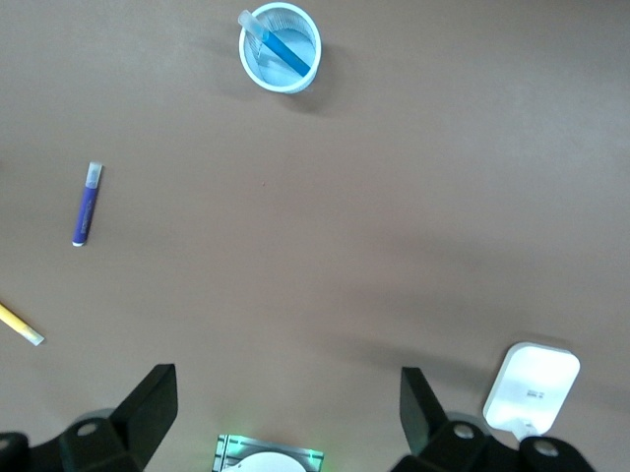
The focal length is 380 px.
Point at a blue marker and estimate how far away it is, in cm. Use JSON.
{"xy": [89, 201], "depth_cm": 54.9}
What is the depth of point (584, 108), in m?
0.525
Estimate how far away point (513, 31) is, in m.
0.498
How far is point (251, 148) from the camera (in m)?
0.540
